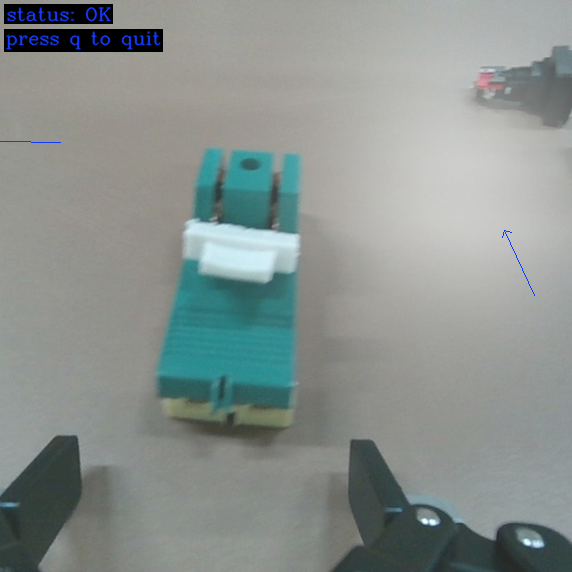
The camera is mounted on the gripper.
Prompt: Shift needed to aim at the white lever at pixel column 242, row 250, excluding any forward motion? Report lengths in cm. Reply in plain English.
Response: You'd go 1.0 cm right and 7.6 cm up.

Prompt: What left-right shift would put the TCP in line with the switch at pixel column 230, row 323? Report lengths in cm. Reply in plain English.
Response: Just about 0.6 cm right.

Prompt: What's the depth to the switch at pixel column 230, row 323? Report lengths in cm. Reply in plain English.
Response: I'd estimate 15.4 cm.

